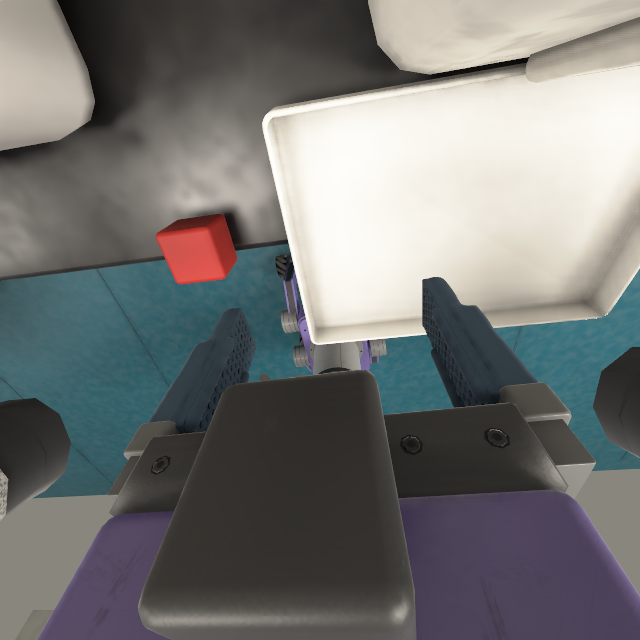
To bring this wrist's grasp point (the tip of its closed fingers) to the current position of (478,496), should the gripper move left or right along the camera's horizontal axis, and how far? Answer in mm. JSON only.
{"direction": "right", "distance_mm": 22}

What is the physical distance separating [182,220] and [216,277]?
0.224 feet

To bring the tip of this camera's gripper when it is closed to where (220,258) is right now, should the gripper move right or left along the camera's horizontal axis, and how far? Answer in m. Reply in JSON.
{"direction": "left", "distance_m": 0.100}

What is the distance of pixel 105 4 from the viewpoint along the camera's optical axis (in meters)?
0.210

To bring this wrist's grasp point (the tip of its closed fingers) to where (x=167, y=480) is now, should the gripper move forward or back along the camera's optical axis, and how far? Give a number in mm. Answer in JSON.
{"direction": "back", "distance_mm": 90}

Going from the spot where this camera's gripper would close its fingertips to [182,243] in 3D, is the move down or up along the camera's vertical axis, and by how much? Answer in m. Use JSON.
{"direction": "up", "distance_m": 0.066}

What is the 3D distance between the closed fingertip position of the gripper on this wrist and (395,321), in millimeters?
227

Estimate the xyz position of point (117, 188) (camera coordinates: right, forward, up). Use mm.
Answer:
(-196, 280, 128)

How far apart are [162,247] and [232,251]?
0.065 m

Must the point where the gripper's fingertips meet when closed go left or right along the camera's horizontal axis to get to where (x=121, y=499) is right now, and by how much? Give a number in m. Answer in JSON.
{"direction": "left", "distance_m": 0.052}

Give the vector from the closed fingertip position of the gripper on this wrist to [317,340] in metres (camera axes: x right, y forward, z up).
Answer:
(-0.010, 0.202, -0.028)

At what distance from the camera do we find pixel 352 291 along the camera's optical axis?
34.3 centimetres

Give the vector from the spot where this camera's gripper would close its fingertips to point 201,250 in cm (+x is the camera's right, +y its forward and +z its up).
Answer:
(-11.4, 10.3, 6.0)

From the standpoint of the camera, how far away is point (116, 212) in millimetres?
293

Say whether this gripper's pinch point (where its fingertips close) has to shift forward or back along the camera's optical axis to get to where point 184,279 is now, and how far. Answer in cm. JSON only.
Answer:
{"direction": "forward", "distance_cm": 12.0}

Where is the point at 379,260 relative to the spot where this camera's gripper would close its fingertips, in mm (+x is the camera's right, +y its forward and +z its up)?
(58, 158, 62)

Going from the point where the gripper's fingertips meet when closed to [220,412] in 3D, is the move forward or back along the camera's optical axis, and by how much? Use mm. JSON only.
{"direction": "back", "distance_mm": 105}

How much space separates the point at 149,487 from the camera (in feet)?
0.222

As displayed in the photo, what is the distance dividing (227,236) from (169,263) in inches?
2.39

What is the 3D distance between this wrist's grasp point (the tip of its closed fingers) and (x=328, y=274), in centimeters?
17.7
